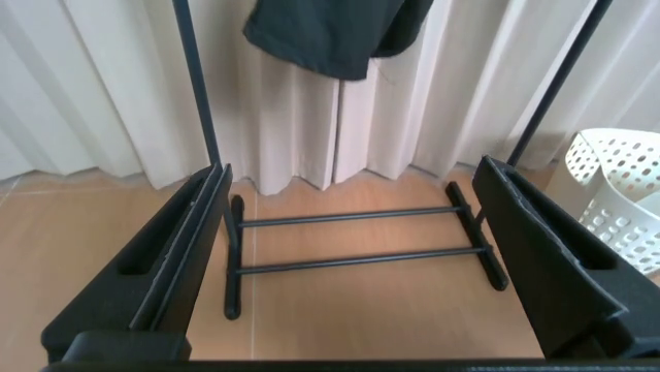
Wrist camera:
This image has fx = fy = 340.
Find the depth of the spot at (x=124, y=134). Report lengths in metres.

1.040 m

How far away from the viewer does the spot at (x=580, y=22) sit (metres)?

0.906 m

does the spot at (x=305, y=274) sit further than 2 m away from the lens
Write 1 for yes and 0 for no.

0

